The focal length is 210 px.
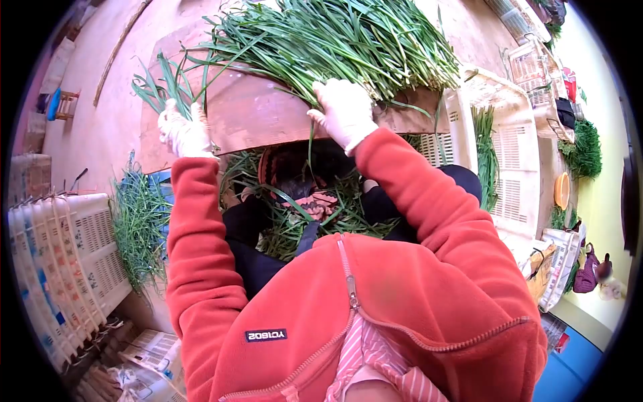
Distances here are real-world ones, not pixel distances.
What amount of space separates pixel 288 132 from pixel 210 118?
7.01 inches

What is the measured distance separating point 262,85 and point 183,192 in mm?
271

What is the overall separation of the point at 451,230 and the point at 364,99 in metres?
0.227

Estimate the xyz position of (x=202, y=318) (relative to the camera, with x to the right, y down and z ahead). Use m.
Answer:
(-0.143, 0.134, 0.182)

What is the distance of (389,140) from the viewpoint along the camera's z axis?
10.81 inches

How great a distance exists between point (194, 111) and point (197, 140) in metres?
0.070

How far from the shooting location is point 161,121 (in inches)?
9.90

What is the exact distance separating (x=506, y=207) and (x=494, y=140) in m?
0.315

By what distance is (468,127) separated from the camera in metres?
0.402

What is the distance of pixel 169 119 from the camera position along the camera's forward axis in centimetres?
24.7

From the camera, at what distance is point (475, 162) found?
41.5 cm

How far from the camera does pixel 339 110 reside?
276mm

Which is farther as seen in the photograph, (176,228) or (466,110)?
(466,110)

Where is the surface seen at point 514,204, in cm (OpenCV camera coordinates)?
(83.5, 0.1, 61.1)

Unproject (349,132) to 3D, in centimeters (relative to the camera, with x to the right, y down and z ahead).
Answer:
(3.7, -10.3, 28.3)

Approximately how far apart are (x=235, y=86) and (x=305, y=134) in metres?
0.193

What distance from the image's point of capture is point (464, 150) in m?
0.447

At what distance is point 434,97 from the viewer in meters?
0.398

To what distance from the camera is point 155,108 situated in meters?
0.341
